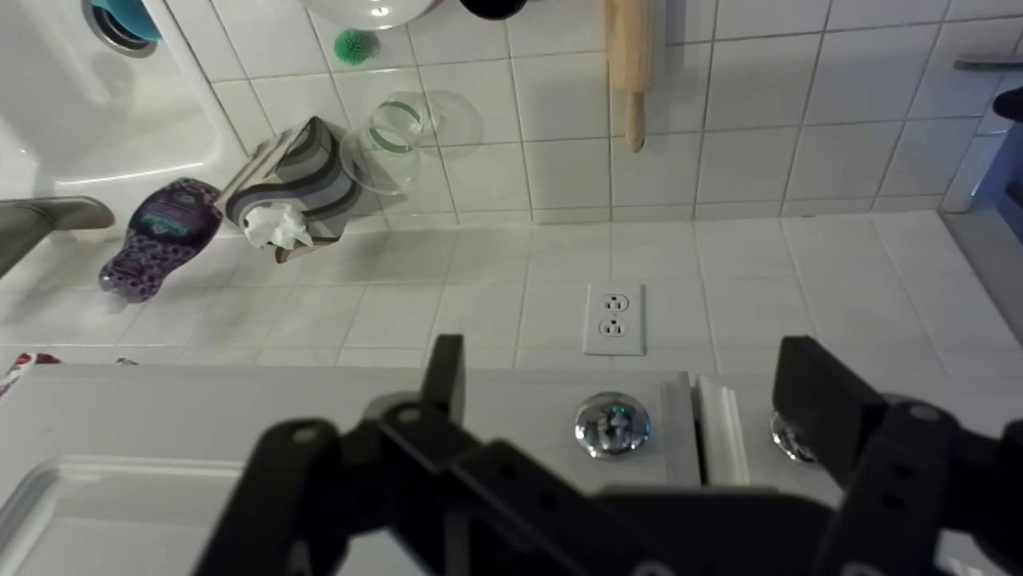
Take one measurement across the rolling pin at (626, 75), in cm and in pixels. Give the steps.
Physical span: about 4.4 cm
Edges: (610, 76), (650, 75)
Span in the image = sqrt((650 - 610)^2 + (76 - 75)^2) = 40 px
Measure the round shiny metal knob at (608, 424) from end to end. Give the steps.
Physical span: about 3.1 cm
Edges: (575, 430), (649, 417)
Span in the image = sqrt((649 - 575)^2 + (430 - 417)^2) = 75 px
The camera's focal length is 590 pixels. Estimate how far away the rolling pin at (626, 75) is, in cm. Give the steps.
Distance = focal length * physical span / span in the image = 590 * 4.4 / 40 = 64.9 cm
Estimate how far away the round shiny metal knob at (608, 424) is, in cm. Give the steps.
Distance = focal length * physical span / span in the image = 590 * 3.1 / 75 = 24.4 cm
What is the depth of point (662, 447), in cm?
24.7
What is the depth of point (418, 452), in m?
0.103
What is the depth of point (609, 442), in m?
0.242
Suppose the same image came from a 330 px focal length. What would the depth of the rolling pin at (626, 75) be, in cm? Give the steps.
Distance = focal length * physical span / span in the image = 330 * 4.4 / 40 = 36.3 cm
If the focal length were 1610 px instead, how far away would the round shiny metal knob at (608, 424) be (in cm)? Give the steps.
Distance = focal length * physical span / span in the image = 1610 * 3.1 / 75 = 66.5 cm
